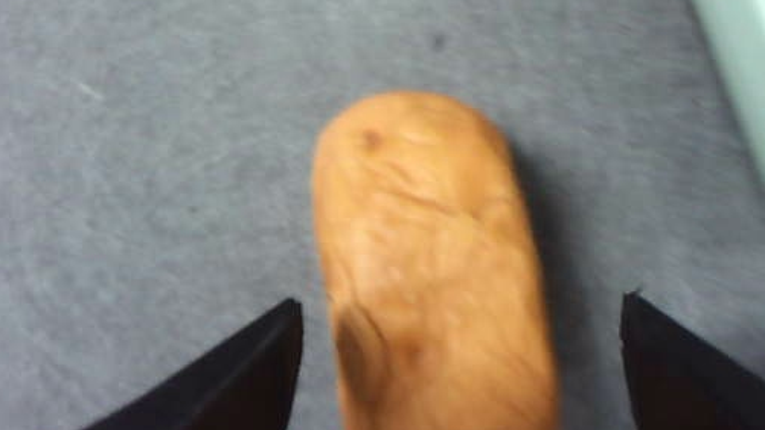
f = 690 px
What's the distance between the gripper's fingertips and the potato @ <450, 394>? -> The straight-line distance between the gripper tips and the potato @ <450, 394> is 1.7 cm.
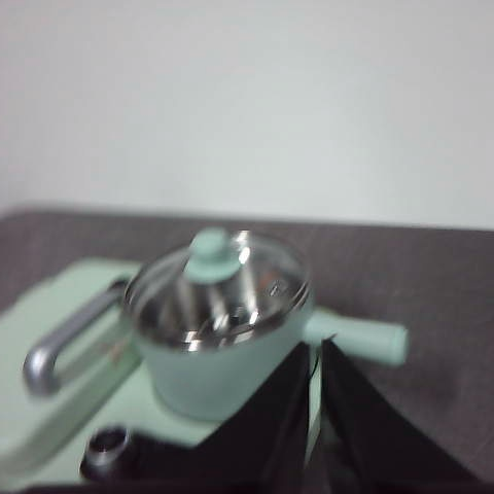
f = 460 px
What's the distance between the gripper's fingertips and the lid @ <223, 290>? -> The straight-line distance between the gripper tips and the lid @ <223, 290> is 29.6 cm.
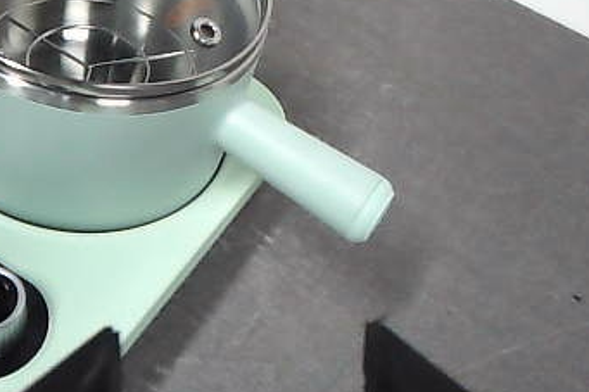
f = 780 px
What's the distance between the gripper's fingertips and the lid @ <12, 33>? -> The straight-line distance between the gripper tips and the lid @ <12, 33> is 29.6 cm.
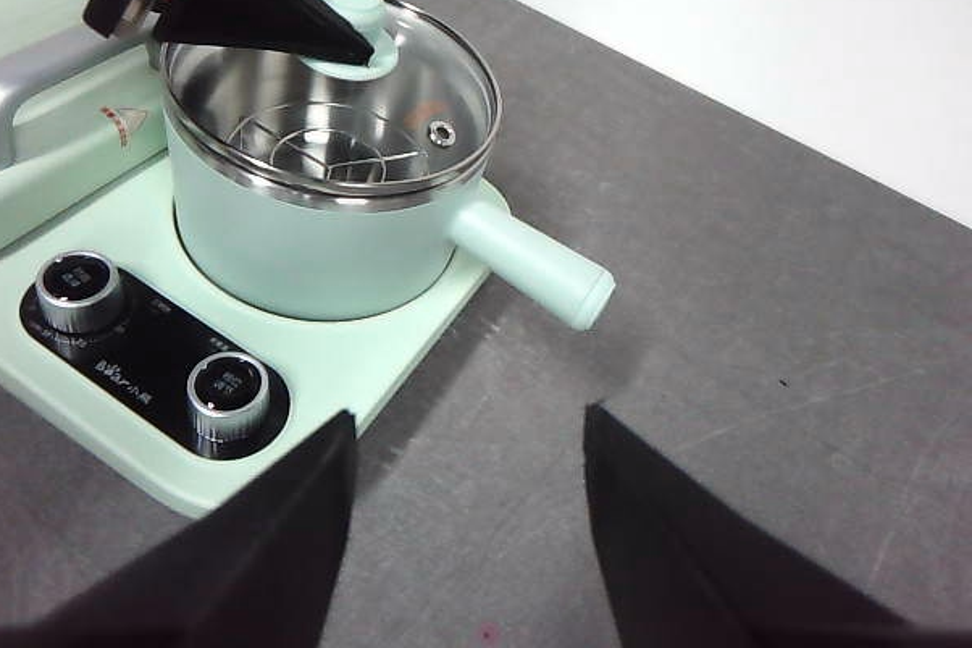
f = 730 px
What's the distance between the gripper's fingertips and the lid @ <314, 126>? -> The straight-line distance between the gripper tips and the lid @ <314, 126> is 30.8 cm.
